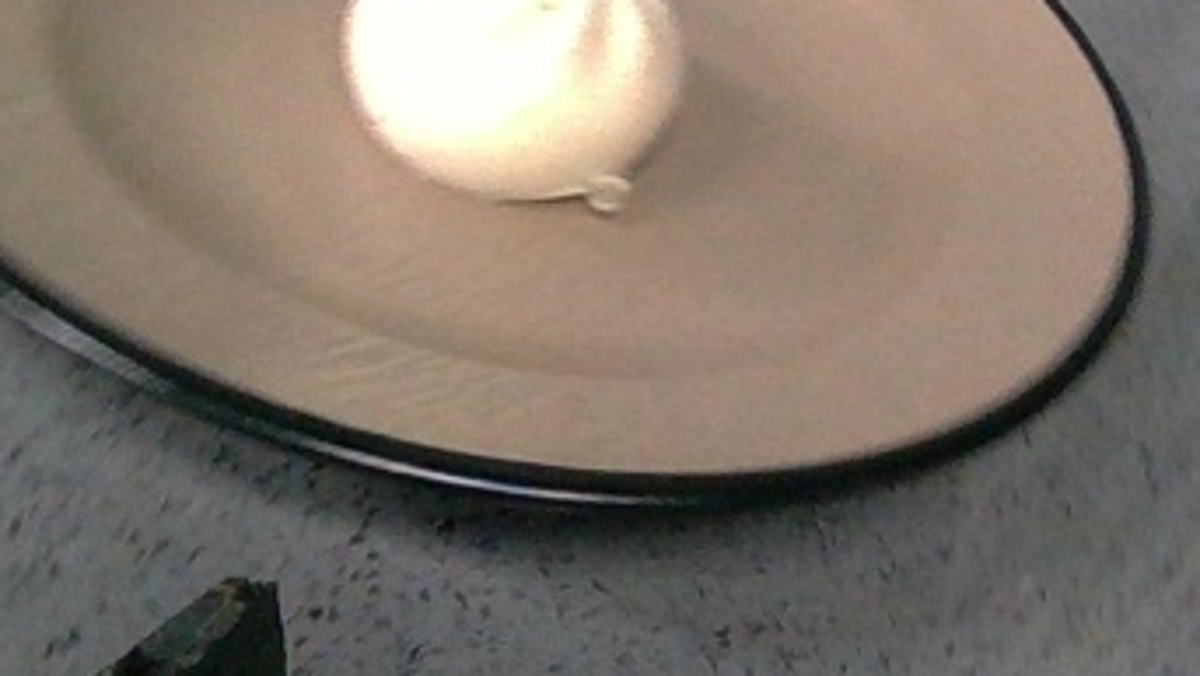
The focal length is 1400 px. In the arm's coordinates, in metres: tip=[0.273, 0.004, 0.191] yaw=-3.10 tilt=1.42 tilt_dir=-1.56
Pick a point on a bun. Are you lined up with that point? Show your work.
Bun: at (512, 57)
Spot straight below the gripper: below the picture
Offset right in the picture ≈ -0.033 m
Offset up in the picture ≈ 0.136 m
Picture right, in the arm's axes = (cos(yaw), sin(yaw)) = (cos(-3.10), sin(-3.10)) = (-0.999, -0.042)
Picture up, in the arm's axes = (-sin(yaw), cos(yaw)) = (0.042, -0.999)
Move = offset right × picture right + offset up × picture up = -0.033 × (-0.999, -0.042) + 0.136 × (0.042, -0.999) = (0.039, -0.134) m
New position = tip + move = (0.273, 0.004) + (0.039, -0.134) = (0.312, -0.130) m
Length of the move = √(0.039² + (-0.134)²) = 0.140 m
Lined up (within 0.02 m)? 0.140 ≥ 0.02, so no
